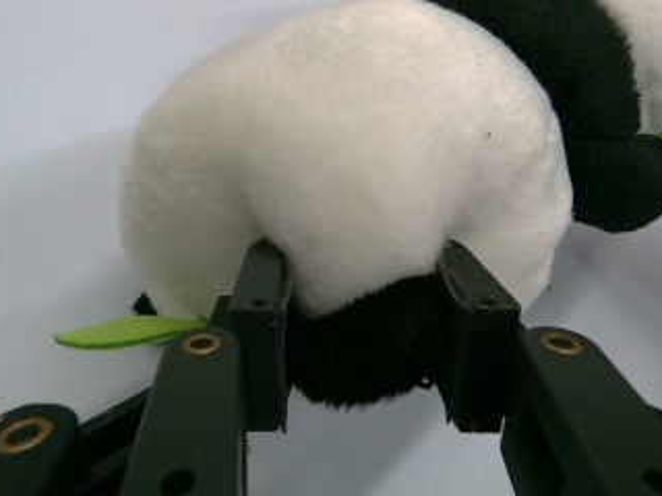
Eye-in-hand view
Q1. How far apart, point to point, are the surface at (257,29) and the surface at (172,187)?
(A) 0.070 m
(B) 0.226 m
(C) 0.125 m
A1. B

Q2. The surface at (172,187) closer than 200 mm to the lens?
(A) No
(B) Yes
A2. B

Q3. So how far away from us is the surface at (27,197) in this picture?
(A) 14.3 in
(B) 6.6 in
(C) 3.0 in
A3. B

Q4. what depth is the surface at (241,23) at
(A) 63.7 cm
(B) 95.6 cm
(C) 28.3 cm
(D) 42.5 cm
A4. C

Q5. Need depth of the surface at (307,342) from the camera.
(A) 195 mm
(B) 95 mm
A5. B

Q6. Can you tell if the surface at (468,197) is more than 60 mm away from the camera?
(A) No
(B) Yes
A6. B

